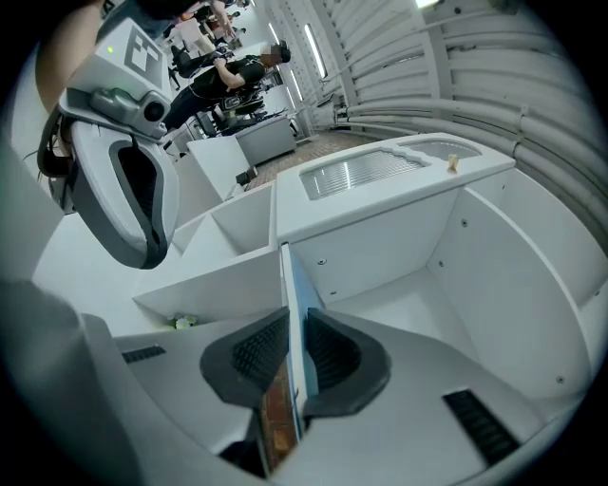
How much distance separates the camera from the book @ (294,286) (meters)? 0.119
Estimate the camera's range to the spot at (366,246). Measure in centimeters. 21.4
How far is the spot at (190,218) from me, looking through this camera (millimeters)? 1066
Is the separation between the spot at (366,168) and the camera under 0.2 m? no
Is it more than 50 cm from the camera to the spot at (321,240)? no
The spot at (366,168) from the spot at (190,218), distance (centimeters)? 136.5
